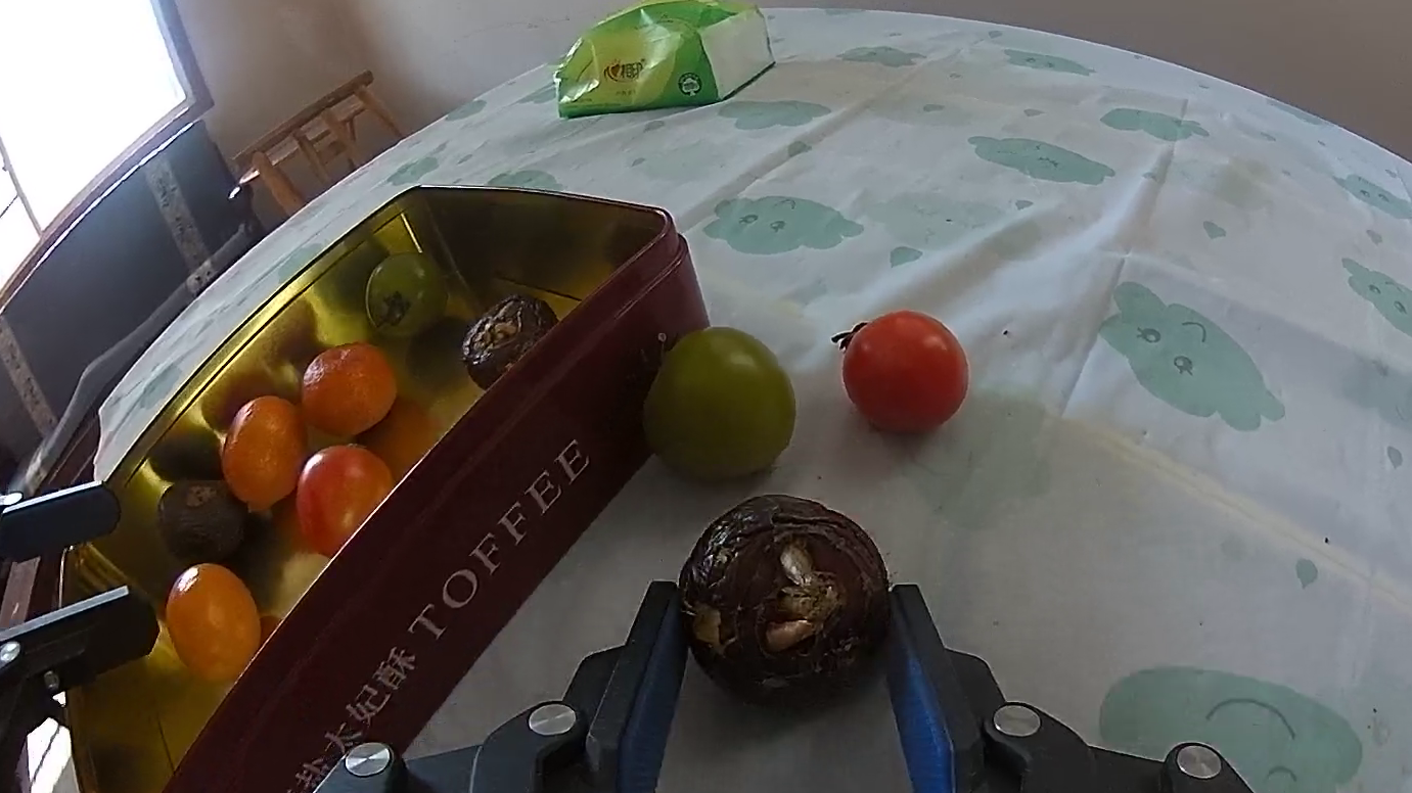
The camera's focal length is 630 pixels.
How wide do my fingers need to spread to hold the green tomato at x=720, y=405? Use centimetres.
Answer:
about 3.5 cm
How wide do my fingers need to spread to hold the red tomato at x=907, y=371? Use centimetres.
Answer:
about 3.1 cm
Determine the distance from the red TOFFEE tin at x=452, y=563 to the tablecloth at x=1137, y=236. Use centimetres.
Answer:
about 24.9 cm
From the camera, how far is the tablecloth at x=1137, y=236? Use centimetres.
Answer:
about 20.7 cm
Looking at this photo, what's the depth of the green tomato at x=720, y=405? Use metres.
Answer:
about 0.139 m
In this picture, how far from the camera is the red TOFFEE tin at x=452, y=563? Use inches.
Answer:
about 4.7 in
